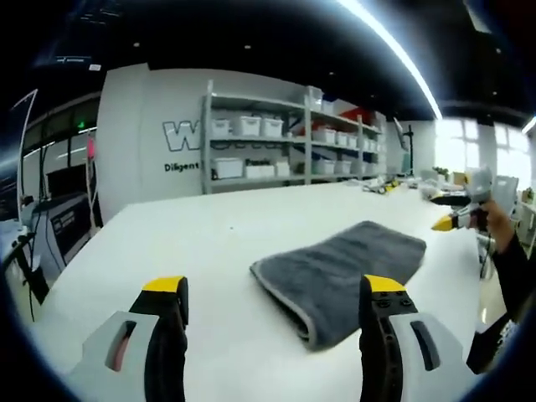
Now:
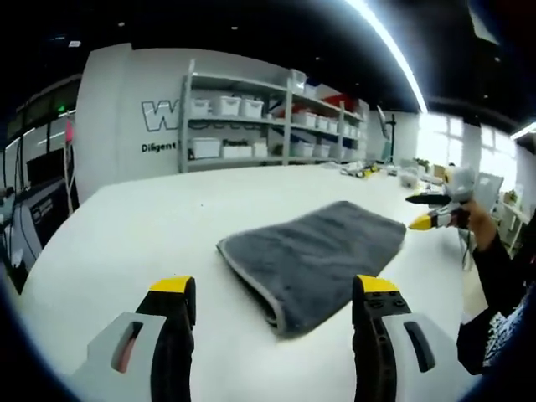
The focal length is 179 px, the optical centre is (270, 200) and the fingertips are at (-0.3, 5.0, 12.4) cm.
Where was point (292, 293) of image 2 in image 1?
[322, 311]
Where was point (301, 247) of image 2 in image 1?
[329, 268]
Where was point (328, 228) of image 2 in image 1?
[353, 249]
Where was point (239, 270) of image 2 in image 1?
[273, 291]
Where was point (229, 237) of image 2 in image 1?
[263, 260]
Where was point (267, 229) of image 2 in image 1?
[296, 252]
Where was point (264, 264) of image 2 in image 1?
[294, 285]
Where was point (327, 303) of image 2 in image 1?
[352, 319]
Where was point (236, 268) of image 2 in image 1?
[270, 288]
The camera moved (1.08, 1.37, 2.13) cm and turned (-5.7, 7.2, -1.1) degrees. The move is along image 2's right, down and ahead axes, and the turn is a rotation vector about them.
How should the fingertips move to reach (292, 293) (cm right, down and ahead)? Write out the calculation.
Same point in image 1: (322, 311)
Lens distortion: too large to triangulate
Depth ~ 17.1 cm
Right of the camera ~ 2.3 cm
Down from the camera ~ 10.0 cm
Offset = (right, down, depth) - fingertips = (2.3, 10.0, 17.1) - (-0.3, 5.0, 12.4) = (2.6, 5.0, 4.7) cm
Between the fingers? no
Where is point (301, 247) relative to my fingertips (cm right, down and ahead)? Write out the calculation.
Same point in image 1: (329, 268)
Lens distortion: small
Without the rotation = (329, 268) rotated by (5.7, -7.2, 1.1) degrees = (302, 247)
Parallax in x = 302 - 301 = 1 px, too small to triangulate
Depth ~ 25.0 cm
Right of the camera ~ 4.5 cm
Down from the camera ~ 6.9 cm
Offset = (right, down, depth) - fingertips = (4.5, 6.9, 25.0) - (-0.3, 5.0, 12.4) = (4.8, 1.9, 12.6) cm
Between the fingers? no
